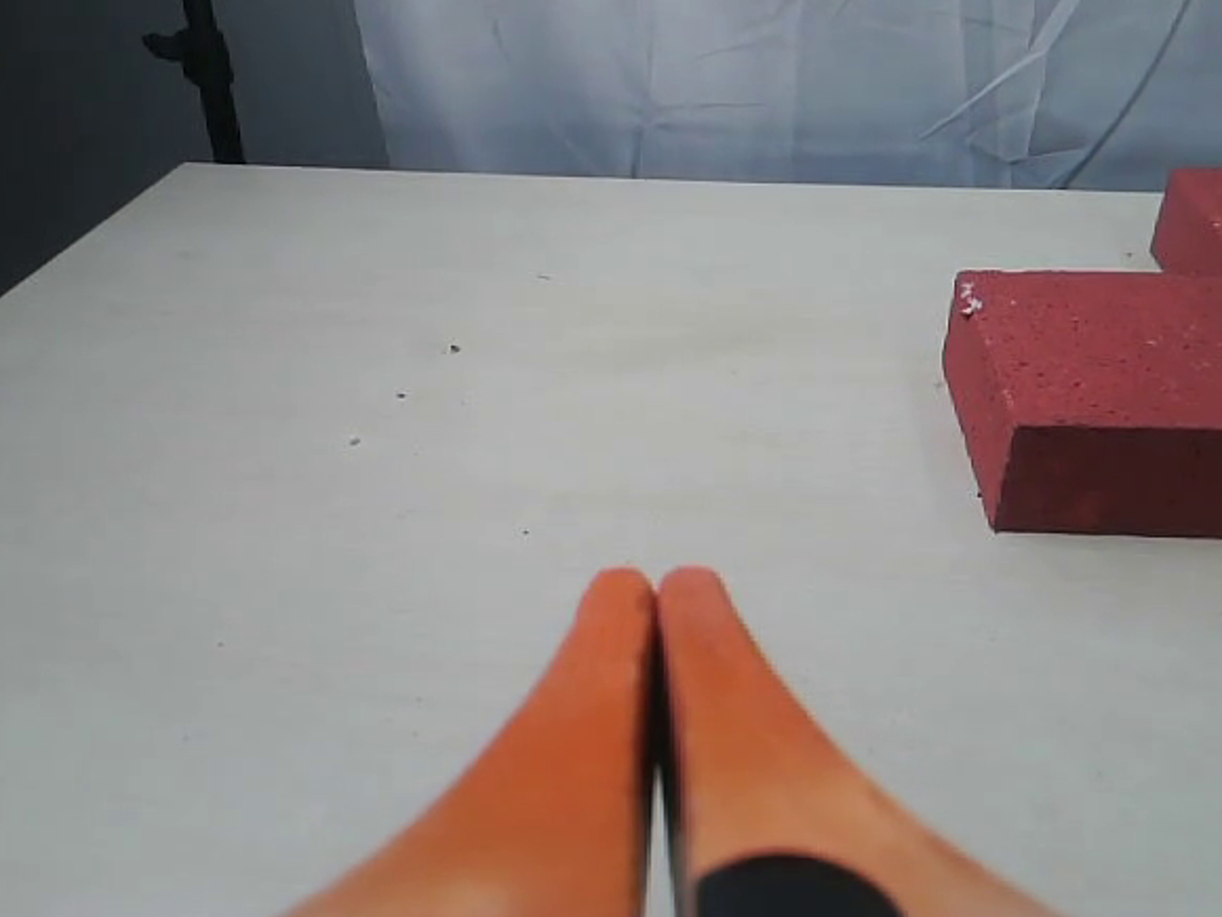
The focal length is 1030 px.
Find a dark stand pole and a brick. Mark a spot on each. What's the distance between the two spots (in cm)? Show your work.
Dark stand pole: at (194, 47), depth ~ 71.6 cm
Brick: at (1132, 401), depth ~ 37.1 cm
Difference across the image ~ 53.4 cm
Depth difference = 71.6 - 37.1 = 34.5 cm
Total distance = sqrt(difference across the image**2 + depth difference**2) = sqrt(53.4**2 + 34.5**2) = 63.6 cm
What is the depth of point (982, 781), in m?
0.301
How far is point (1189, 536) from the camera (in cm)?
38.3
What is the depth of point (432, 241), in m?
0.611
